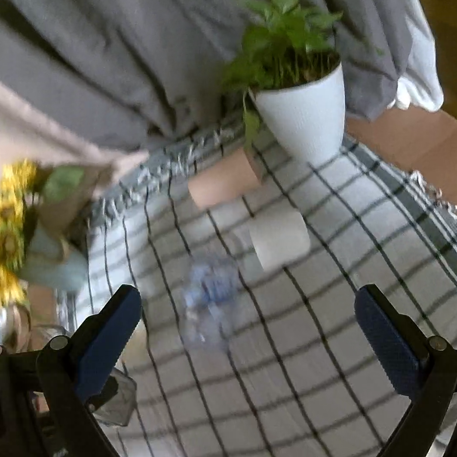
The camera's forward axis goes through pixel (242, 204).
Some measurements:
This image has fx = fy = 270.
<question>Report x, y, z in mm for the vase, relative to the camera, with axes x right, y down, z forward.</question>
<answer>-359, 100, 397</answer>
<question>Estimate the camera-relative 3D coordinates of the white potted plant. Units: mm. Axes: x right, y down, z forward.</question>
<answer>76, -124, 333</answer>
